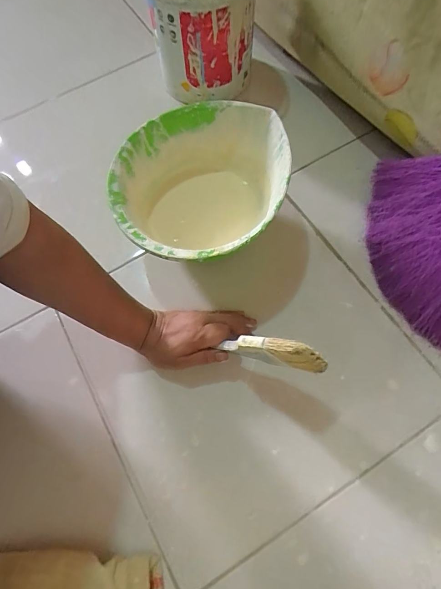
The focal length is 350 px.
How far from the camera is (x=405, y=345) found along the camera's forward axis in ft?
1.620

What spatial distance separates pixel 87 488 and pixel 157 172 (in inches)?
18.10

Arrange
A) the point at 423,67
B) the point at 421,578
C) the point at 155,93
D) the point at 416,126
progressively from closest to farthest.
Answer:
the point at 421,578
the point at 423,67
the point at 416,126
the point at 155,93

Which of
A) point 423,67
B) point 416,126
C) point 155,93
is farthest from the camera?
point 155,93

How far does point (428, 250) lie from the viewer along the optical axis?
47.1 centimetres

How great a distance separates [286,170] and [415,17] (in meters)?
0.246

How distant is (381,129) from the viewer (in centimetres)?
58.0

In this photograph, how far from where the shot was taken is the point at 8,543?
1.360ft

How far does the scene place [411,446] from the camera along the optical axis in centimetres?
44.9

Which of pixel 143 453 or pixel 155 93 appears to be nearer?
pixel 143 453

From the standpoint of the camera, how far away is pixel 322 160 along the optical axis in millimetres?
617

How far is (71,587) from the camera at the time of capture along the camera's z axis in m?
0.369

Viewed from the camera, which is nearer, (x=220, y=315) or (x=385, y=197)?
(x=220, y=315)

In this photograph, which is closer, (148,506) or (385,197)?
(148,506)

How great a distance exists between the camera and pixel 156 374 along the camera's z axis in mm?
482

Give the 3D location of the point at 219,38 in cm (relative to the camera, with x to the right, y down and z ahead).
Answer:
(-0.2, -42.0, 56.5)

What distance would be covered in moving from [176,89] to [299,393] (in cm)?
59.6

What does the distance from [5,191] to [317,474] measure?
0.458 m

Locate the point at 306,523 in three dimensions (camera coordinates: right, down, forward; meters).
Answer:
(0.098, 0.262, 0.424)

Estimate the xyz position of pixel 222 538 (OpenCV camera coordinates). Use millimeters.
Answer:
(2, 280, 420)

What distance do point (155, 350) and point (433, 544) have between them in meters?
0.382

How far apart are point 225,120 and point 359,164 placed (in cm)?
24.3

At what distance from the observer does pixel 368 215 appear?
1.818ft
